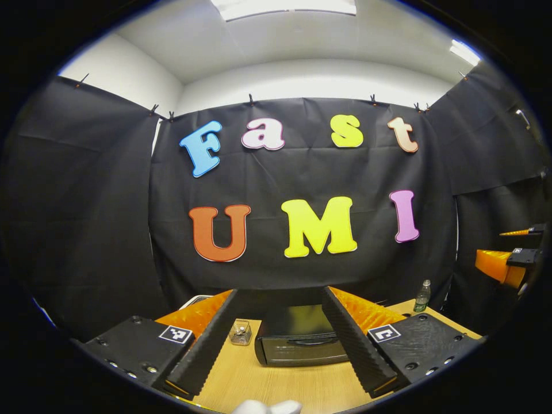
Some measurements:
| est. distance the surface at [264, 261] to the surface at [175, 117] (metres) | 1.07 |
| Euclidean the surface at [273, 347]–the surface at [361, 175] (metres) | 0.82 |
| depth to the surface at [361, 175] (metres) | 0.77 |
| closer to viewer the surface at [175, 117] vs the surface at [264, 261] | surface at [264, 261] |
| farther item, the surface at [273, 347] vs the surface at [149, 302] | surface at [149, 302] |
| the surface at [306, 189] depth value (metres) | 0.77 |
